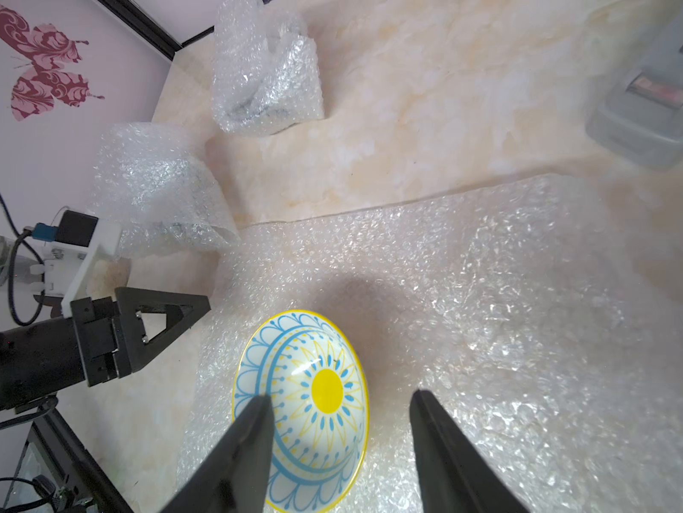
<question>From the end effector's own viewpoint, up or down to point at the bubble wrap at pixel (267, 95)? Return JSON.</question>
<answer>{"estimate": "up"}</answer>
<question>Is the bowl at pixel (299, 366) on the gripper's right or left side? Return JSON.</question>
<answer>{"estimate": "left"}</answer>
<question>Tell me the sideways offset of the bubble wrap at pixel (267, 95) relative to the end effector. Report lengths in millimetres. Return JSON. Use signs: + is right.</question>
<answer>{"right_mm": -80}</answer>
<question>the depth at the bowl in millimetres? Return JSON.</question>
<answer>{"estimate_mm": 247}</answer>
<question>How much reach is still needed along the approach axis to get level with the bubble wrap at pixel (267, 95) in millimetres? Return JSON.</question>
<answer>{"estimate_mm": 270}</answer>
